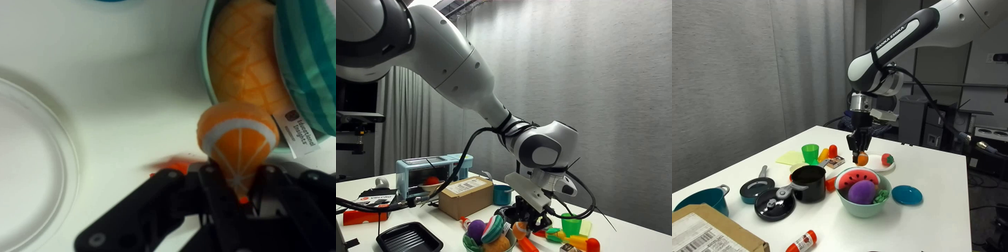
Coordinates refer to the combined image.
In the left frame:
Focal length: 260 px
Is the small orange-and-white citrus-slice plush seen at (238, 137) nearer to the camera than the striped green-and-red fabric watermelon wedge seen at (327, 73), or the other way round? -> Between the small orange-and-white citrus-slice plush seen at (238, 137) and the striped green-and-red fabric watermelon wedge seen at (327, 73), the nearer to the camera turns out to be the small orange-and-white citrus-slice plush.
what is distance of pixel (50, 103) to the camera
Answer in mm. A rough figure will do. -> Pixel (50, 103) appears at a camera distance of 230mm.
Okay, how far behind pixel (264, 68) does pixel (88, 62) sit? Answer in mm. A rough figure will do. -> Along the optical axis, pixel (88, 62) is offset behind pixel (264, 68) by 47mm.
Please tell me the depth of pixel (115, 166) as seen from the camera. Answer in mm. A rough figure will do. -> From the viewpoint of this photo, pixel (115, 166) is 258mm away.
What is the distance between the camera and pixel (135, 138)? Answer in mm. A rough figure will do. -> The distance between the lens and pixel (135, 138) is 257mm.
